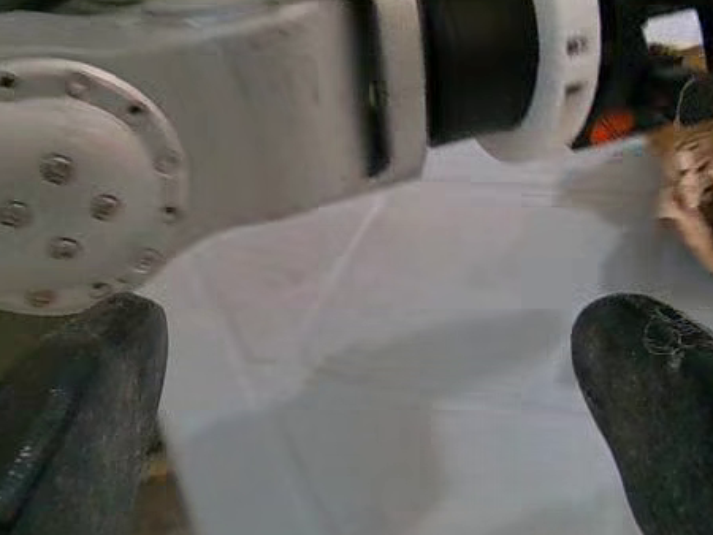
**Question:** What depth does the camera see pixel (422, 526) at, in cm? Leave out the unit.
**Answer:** 17.6

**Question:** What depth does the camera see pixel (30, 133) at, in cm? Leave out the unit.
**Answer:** 11.3

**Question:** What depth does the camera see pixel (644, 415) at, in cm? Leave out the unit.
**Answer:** 8.5

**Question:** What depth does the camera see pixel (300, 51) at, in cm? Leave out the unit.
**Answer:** 12.5

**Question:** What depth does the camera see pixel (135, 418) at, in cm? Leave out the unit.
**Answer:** 8.8

